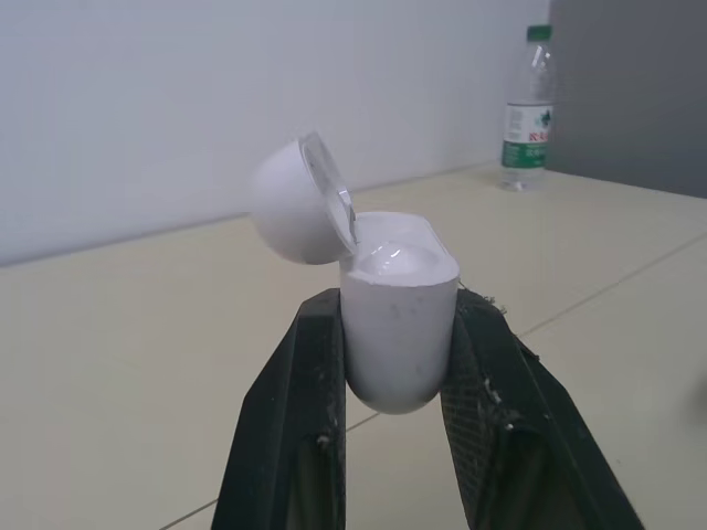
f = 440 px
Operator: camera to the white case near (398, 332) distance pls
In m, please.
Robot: 0.072 m
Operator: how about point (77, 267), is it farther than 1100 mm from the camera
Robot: nope
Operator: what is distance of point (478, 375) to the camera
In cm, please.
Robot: 6.5 cm
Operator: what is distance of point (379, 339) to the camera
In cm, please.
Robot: 7.4 cm
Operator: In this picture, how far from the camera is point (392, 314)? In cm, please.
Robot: 7.1 cm
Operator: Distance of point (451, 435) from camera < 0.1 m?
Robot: yep
